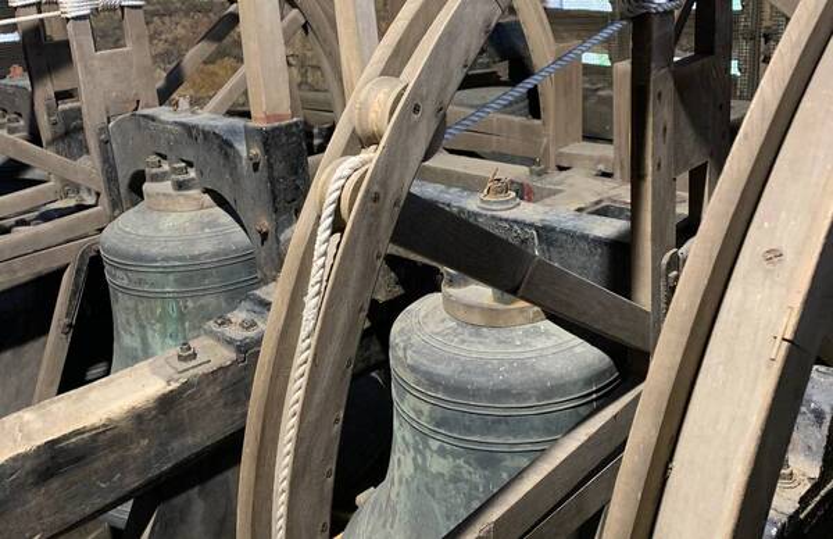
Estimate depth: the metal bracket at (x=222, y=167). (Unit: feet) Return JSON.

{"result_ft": 10.3}

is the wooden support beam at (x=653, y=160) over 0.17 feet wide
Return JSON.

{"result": true}

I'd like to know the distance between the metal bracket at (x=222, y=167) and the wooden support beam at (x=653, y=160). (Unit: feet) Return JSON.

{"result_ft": 3.4}

